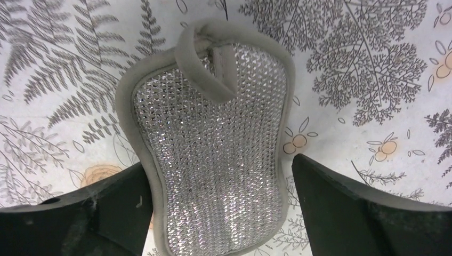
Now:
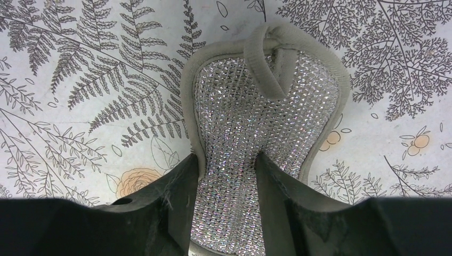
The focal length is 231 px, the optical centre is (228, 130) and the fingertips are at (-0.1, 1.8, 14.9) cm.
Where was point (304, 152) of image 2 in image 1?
[268, 155]
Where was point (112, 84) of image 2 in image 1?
[69, 79]
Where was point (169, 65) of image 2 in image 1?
[127, 61]
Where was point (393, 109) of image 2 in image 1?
[360, 114]
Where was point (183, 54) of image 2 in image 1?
[142, 51]
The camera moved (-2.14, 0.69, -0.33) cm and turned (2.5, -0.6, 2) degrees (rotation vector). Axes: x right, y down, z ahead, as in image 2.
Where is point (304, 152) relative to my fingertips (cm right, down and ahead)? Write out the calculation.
Match in image 1: (268, 155)
Lens distortion: small
Corrected for the turn = (268, 155) rotated by (-2.5, 0.6, -2) degrees = (272, 164)
Disparity in x = 272 - 304 = -32 px
Pixels from centre = 272 - 228 = 44 px
Depth = (focal length × move right - pixels from centre × move ahead) / disparity = (231 × (-2.14) - 44 × (-0.33)) / (-32) = (-494.34 - (-14.52)) / (-32) = -479.82 / (-32) = 15.0 cm
Right of the camera = (x - centre x) × depth / focal length = (304 - 228) × 15.0 / 231 = 4.9 cm
Down from the camera = (y - centre y) × depth / focal length = (152 - 130) × 15.0 / 231 = 1.4 cm
Offset = (right, down, depth) - fingertips = (4.9, 1.4, 15.0) - (-0.1, 1.8, 14.9) = (5.0, -0.4, 0.1) cm
Between the fingers? no
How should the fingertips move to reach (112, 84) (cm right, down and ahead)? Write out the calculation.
Match in image 1: (69, 79)
Lens distortion: small
Corrected for the turn = (69, 79) rotated by (-2.5, 0.6, -2) degrees = (72, 95)
Disparity in x = 72 - 112 = -40 px
Pixels from centre = 72 - 228 = -156 px
Depth = (focal length × move right - pixels from centre × move ahead) / disparity = (231 × (-2.14) - (-156) × (-0.33)) / (-40) = (-494.34 - 51.48) / (-40) = -545.82 / (-40) = 13.6 cm
Right of the camera = (x - centre x) × depth / focal length = (112 - 228) × 13.6 / 231 = -6.8 cm
Down from the camera = (y - centre y) × depth / focal length = (84 - 130) × 13.6 / 231 = -2.7 cm
Offset = (right, down, depth) - fingertips = (-6.8, -2.7, 13.6) - (-0.1, 1.8, 14.9) = (-6.7, -4.5, -1.3) cm
Between the fingers? no
